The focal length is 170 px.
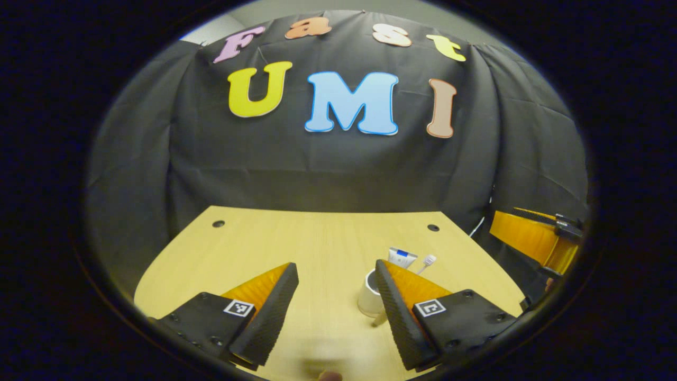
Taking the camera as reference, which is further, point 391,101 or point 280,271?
point 391,101

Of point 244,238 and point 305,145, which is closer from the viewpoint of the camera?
point 244,238

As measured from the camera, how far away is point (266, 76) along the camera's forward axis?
0.571 meters

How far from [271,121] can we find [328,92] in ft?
0.957

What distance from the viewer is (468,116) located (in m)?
0.557

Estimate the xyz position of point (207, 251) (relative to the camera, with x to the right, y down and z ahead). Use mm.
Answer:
(-448, 225, 418)

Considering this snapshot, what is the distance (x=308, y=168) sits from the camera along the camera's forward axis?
0.730 m

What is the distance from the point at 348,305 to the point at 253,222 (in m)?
0.525

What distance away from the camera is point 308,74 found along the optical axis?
1.862ft

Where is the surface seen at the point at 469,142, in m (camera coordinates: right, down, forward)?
(0.645, -0.287, 0.606)

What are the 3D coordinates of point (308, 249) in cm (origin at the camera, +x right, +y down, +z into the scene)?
(-9.9, 20.7, 52.0)

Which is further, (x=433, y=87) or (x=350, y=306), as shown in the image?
(x=433, y=87)

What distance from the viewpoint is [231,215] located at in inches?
26.52

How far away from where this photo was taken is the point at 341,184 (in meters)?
0.753

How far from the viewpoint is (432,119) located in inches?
23.42

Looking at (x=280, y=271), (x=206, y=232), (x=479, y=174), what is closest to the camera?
(x=280, y=271)

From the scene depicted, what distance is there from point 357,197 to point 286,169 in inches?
13.88

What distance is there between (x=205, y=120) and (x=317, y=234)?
0.903m

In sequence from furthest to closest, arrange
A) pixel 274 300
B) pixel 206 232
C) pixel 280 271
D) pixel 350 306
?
1. pixel 206 232
2. pixel 350 306
3. pixel 280 271
4. pixel 274 300

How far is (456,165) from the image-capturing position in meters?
0.692

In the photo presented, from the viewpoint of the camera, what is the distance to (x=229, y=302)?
0.061m

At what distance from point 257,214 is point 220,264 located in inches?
13.93

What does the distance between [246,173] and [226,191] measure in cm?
18.3
